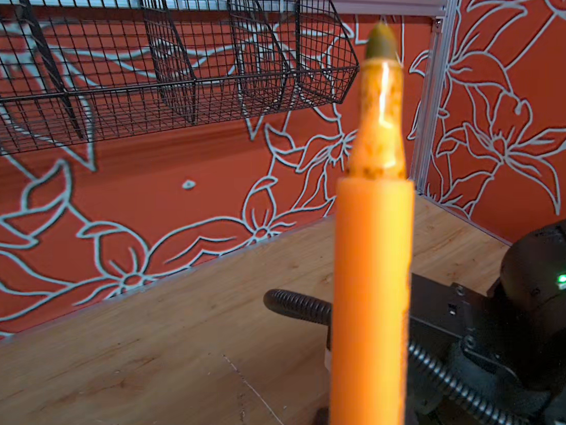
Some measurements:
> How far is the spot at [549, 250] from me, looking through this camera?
159 millimeters.
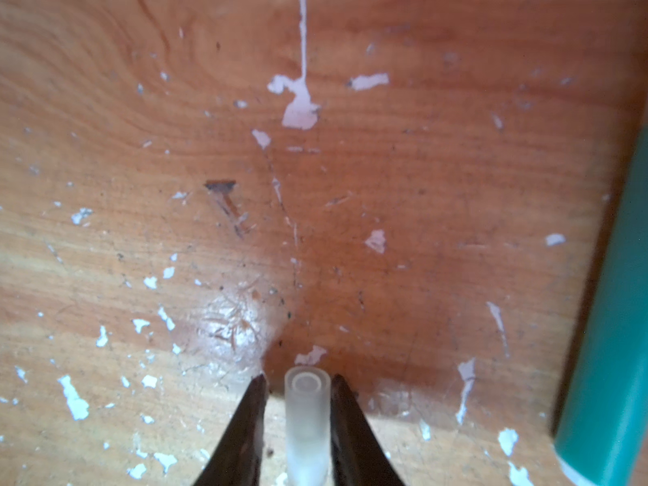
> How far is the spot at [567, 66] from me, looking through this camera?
76 millimeters.
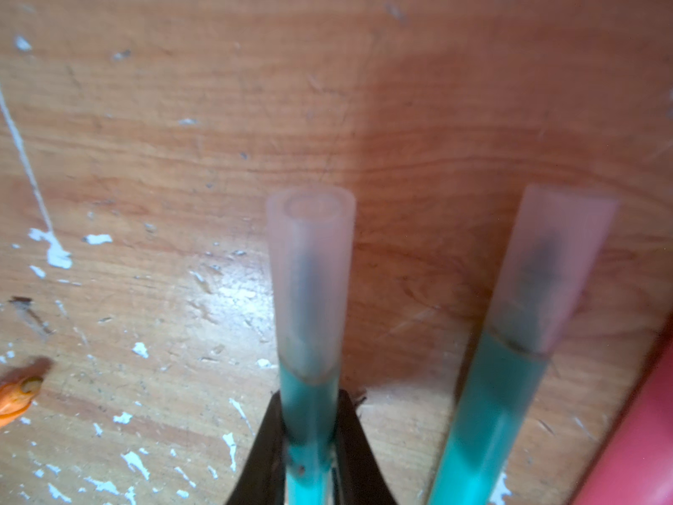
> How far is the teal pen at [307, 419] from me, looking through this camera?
76 millimeters.
